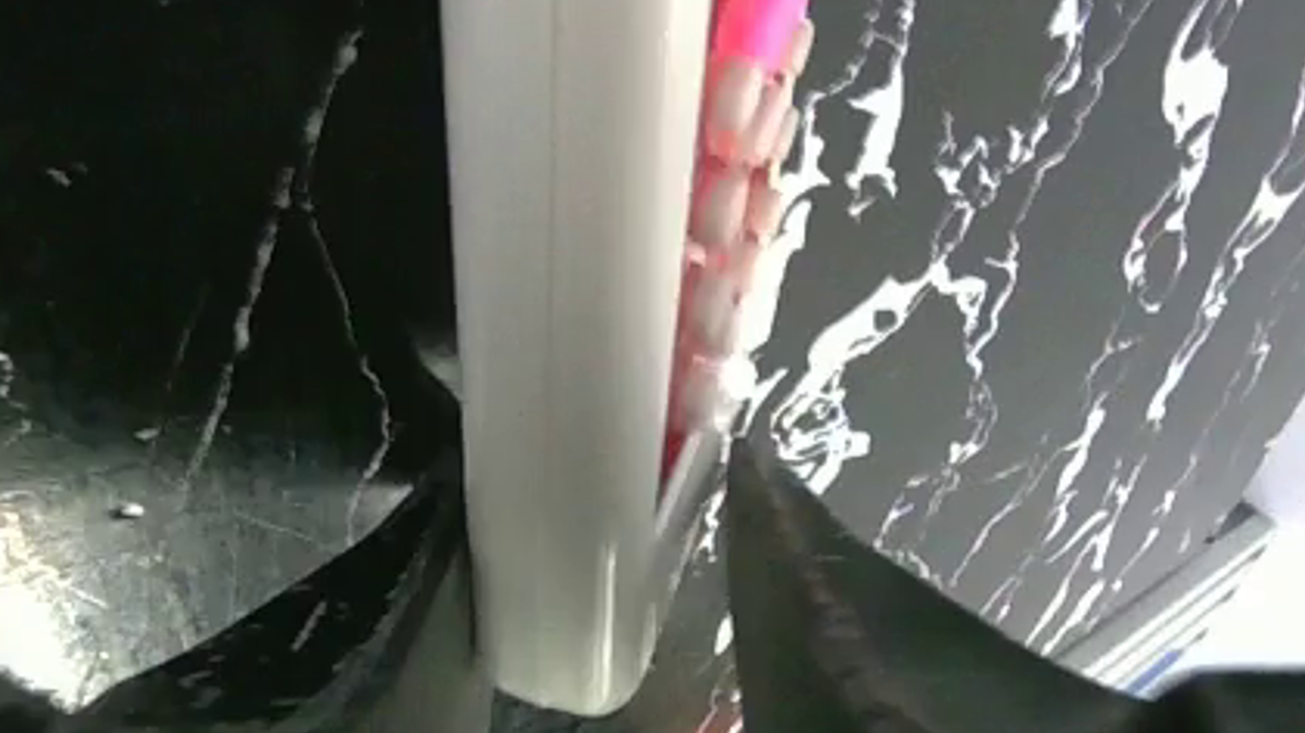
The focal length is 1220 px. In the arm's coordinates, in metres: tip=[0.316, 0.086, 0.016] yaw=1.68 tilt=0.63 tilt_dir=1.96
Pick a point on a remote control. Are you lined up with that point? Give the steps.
Remote control: pixel (557, 122)
Spot straight below the gripper: (560, 417)
Gap right in the picture ≈ -0.017 m
Gap up in the picture ≈ 0.064 m
Picture right, in the arm's axes = (cos(yaw), sin(yaw)) = (cos(1.68), sin(1.68)) = (-0.109, 0.994)
Picture up, in the arm's axes = (-sin(yaw), cos(yaw)) = (-0.994, -0.109)
Move = gap right × picture right + gap up × picture up = -0.017 × (-0.109, 0.994) + 0.064 × (-0.994, -0.109) = (-0.062, -0.024) m
Target = tip + move = (0.316, 0.086) + (-0.062, -0.024) = (0.254, 0.062) m
Distance to move = √((-0.062)² + (-0.024)²) = 0.066 m
Lined up (within 0.02 m)? 0.066 ≥ 0.02, so no
